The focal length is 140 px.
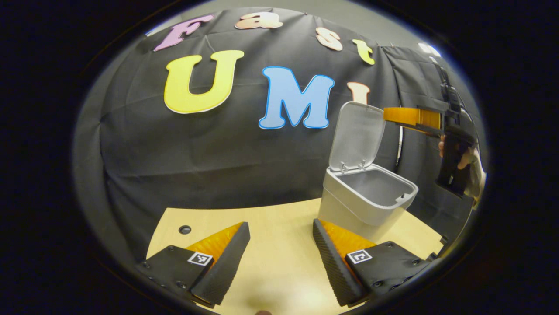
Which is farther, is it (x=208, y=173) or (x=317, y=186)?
(x=317, y=186)

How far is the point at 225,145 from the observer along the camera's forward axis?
0.539 meters

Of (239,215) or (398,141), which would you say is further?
(398,141)

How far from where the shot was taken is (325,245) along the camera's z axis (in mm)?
87

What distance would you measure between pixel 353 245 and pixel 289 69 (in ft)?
2.300

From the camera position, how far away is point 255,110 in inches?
21.01

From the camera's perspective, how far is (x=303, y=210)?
1.980 feet

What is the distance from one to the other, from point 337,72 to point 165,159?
3.295 ft

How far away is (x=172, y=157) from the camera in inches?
18.74

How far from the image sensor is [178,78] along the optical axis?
0.361 metres

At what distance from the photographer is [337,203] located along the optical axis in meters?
0.306

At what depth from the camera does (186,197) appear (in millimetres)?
549

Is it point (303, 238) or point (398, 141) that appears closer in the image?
point (303, 238)

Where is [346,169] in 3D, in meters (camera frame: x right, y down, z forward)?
(0.187, 0.020, 0.364)

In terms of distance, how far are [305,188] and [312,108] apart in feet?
1.536

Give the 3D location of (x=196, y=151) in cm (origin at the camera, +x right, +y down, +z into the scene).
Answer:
(-34.9, -5.6, 50.7)

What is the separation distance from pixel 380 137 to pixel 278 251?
1.765 feet
